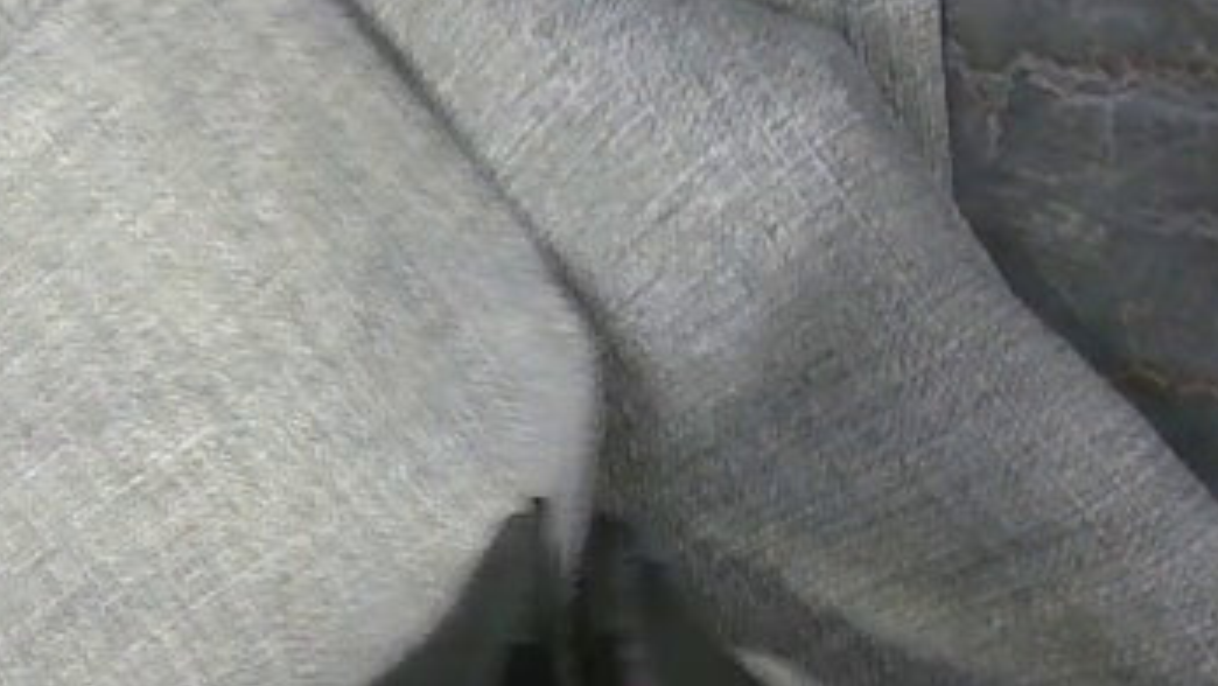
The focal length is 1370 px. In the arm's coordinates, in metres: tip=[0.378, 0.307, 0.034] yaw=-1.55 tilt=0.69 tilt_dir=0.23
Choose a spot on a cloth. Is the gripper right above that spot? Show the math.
Cloth: pixel (92, 187)
Where the gripper would land: (592, 507)
Error right in the image ~ -0.057 m
Error up in the image ~ 0.038 m
Image right, in the arm's axes = (cos(yaw), sin(yaw)) = (cos(-1.55), sin(-1.55)) = (0.021, -1.000)
Image up, in the arm's axes = (-sin(yaw), cos(yaw)) = (1.000, 0.021)
Move = error right * image right + error up * image up = -0.057 * (0.021, -1.000) + 0.038 * (1.000, 0.021) = (0.037, 0.058) m
New position = tip + move = (0.378, 0.307) + (0.037, 0.058) = (0.415, 0.365) m
Length of the move = sqrt(0.037**2 + 0.058**2) = 0.069 m
Lined up (within 0.02 m)? 0.069 >= 0.02, so no
